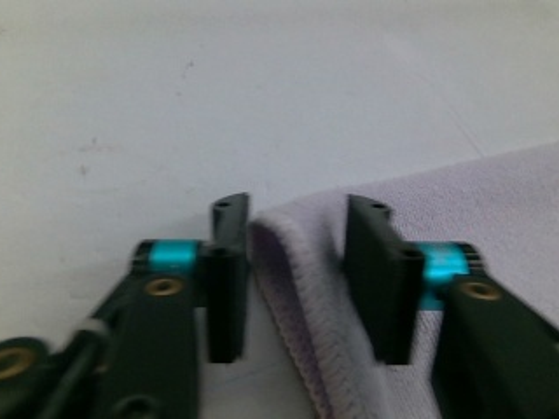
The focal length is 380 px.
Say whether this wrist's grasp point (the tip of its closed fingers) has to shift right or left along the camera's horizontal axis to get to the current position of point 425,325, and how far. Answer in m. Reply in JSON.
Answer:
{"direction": "right", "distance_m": 0.032}

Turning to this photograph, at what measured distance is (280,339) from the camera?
88 mm

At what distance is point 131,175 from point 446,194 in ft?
0.34

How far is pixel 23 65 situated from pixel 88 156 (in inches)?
1.92

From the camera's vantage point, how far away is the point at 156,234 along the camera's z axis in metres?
0.11

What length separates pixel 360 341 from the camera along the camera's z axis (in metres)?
0.09

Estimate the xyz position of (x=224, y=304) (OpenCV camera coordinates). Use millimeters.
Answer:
(-10, 18, 71)

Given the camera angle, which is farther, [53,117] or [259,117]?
[259,117]

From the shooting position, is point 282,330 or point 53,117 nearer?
point 282,330

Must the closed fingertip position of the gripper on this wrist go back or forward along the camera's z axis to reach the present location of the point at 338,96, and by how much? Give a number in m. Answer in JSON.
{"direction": "forward", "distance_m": 0.045}

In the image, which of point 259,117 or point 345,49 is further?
point 345,49

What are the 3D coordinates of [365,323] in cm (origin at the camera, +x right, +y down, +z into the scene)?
(1.9, 2.5, 8.4)

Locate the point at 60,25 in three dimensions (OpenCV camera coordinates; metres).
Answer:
(-0.087, -0.073, 0.146)

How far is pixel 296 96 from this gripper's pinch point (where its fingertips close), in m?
0.07

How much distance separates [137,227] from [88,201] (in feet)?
0.06

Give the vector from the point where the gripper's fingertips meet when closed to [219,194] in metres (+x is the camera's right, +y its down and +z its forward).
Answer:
(-0.023, -0.012, 0.007)

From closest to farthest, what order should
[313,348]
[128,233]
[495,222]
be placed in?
[313,348]
[128,233]
[495,222]

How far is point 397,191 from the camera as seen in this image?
0.410ft

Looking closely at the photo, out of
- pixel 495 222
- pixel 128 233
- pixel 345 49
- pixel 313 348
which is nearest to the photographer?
pixel 313 348

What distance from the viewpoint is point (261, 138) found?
137mm

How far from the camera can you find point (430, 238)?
0.378 ft

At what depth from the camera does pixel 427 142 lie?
15.6 centimetres

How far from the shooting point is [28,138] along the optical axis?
0.12 meters

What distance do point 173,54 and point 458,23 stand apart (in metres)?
0.16

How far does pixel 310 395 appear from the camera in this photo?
3.25 inches

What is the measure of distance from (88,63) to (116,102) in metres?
0.02

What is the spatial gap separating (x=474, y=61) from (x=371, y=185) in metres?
0.12
